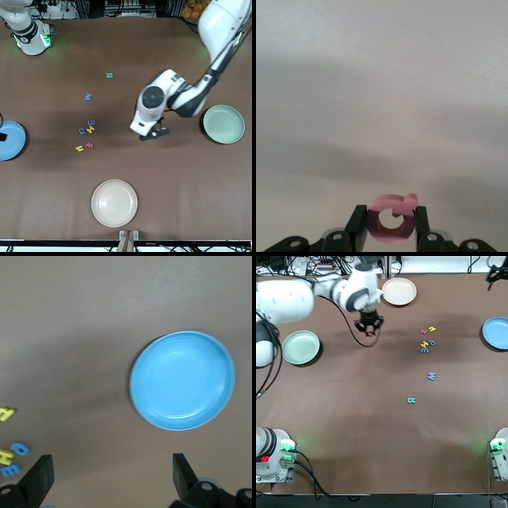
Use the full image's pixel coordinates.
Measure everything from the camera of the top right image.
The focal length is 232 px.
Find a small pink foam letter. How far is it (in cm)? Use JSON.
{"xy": [389, 204], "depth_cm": 14.8}
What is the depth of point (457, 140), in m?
0.234
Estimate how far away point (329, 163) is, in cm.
24.8
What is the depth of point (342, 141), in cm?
24.1
